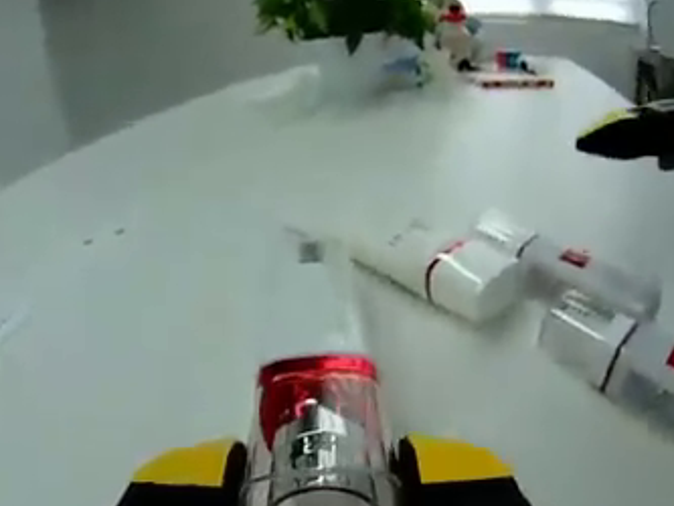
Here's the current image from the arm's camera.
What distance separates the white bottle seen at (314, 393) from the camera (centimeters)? approx. 10.5 centimeters
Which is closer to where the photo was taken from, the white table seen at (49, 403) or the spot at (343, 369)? the spot at (343, 369)
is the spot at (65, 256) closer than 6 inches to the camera no
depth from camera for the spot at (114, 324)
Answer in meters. approx. 0.230 meters
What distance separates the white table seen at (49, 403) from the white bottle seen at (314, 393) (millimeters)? approx. 159 millimeters
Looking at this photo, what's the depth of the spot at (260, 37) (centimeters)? approx. 219.8 centimeters
